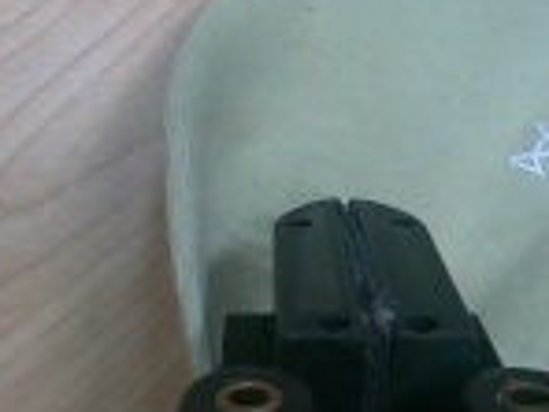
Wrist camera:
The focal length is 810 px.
Looking at this photo, what's the depth of the point at column 513, row 146?
[A] 5.8 centimeters [B] 26.2 centimeters [C] 2.7 centimeters [D] 12.3 centimeters
Answer: D
Depth to the point at column 1, row 254, please.
[A] 1.4 centimeters [B] 10.5 centimeters [C] 5.4 centimeters [D] 2.8 centimeters
Answer: B
Depth estimate for the point at column 109, row 291, please.
[A] 10.6 centimeters [B] 5.3 centimeters [C] 2.6 centimeters
Answer: A
From the camera's point of view, is the point at column 217, row 120 more than 5.1 centimeters away?
[A] No [B] Yes
Answer: B
